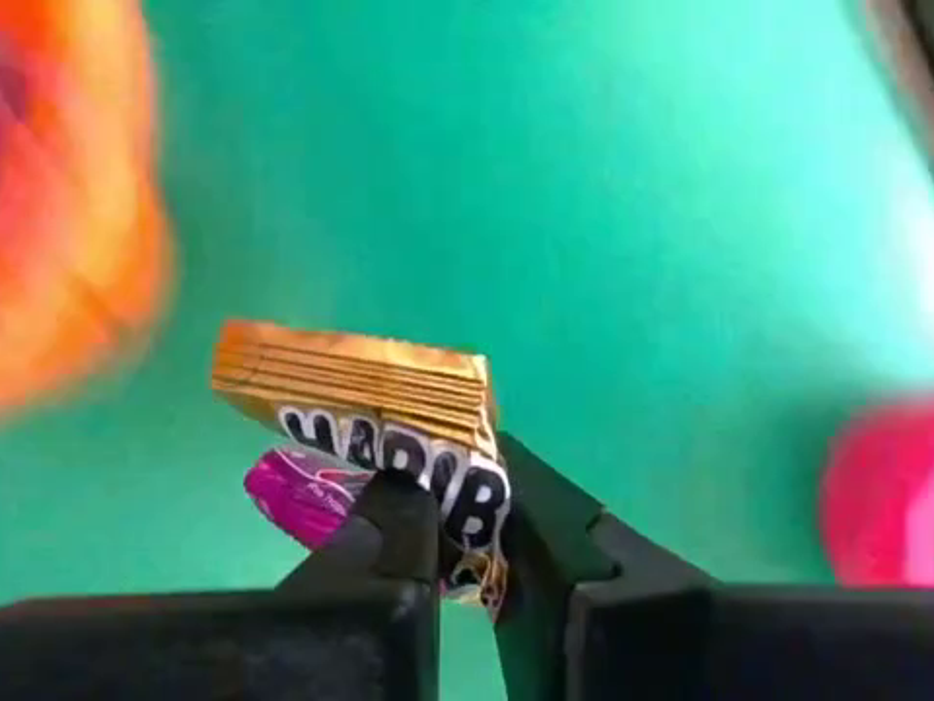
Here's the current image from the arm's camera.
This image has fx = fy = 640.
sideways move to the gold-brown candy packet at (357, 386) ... left 1.8cm
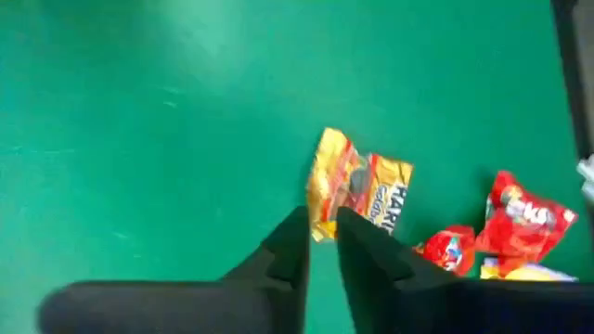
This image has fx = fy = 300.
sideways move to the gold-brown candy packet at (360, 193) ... right 3.0cm
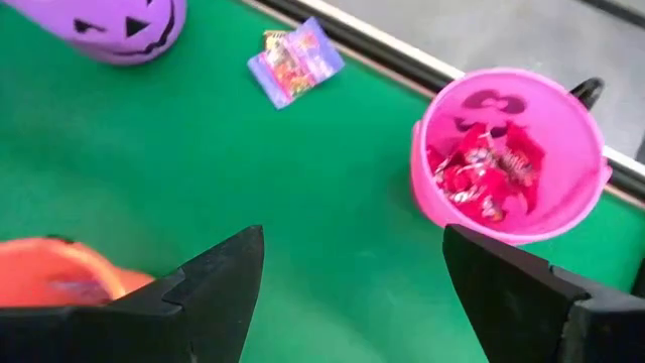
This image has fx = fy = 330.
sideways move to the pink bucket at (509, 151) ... right 17.1cm
